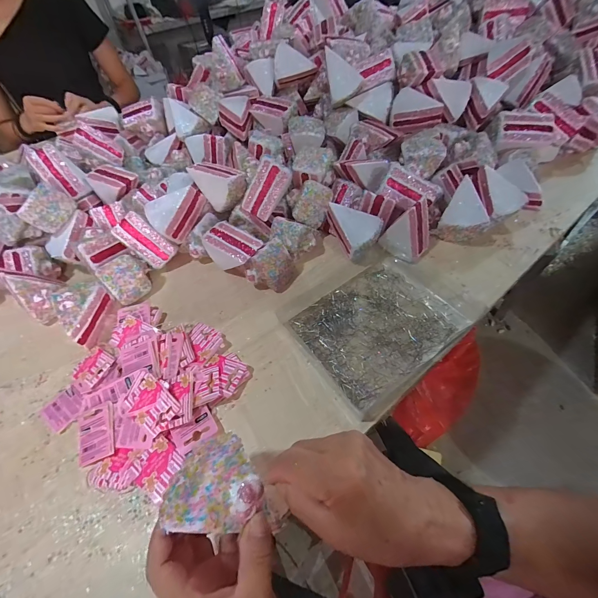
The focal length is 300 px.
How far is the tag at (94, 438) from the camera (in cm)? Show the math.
Edges: (110, 402), (82, 467)
True size: about 8.1 cm
Apparent size = sqrt((110 - 82)^2 + (467 - 402)^2) = 71 px
Distance from the camera = focal length * true size / apparent size = 300 * 8.1 / 71 = 34.2 cm
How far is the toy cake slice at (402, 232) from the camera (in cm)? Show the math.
Edges: (380, 245), (426, 199)
True size: about 9.7 cm
Apparent size = sqrt((426 - 380)^2 + (245 - 199)^2) = 65 px
Distance from the camera = focal length * true size / apparent size = 300 * 9.7 / 65 = 44.8 cm
